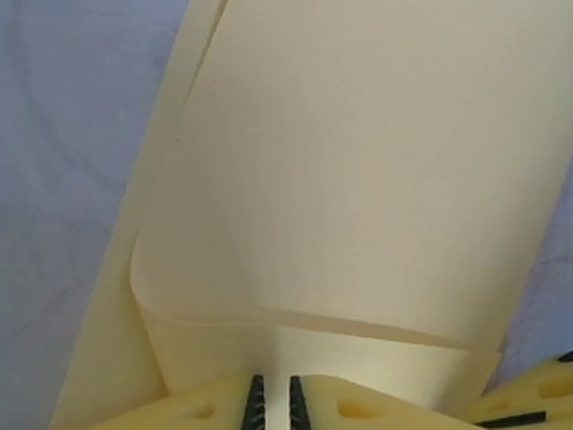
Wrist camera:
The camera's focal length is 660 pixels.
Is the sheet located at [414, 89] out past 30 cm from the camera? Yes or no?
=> No.
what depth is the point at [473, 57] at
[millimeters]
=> 114
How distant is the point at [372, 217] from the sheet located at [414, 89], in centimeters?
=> 2.2
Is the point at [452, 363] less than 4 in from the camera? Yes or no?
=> No.
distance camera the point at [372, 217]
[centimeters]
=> 10.6
